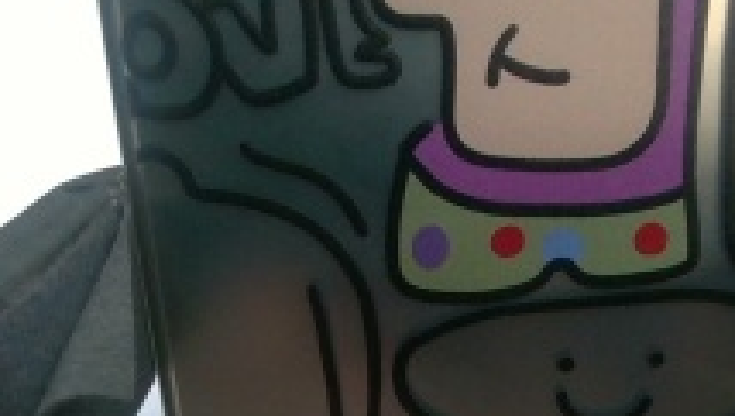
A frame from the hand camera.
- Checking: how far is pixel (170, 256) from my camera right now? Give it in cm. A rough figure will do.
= 7
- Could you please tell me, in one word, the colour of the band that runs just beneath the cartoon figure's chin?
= Purple
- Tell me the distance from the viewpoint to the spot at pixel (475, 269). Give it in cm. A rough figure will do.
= 7
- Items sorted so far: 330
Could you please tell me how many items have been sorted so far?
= 330 items
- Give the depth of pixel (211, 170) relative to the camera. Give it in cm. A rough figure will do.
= 7
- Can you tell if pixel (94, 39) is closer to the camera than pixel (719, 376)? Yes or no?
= No.
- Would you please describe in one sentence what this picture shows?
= It shows a close-up of a dark, shiny surface with thick black cartoon outlines, including part of a face above a green collar with coloured dots and a smiley face below, with grey fabric and a bright background at the left.
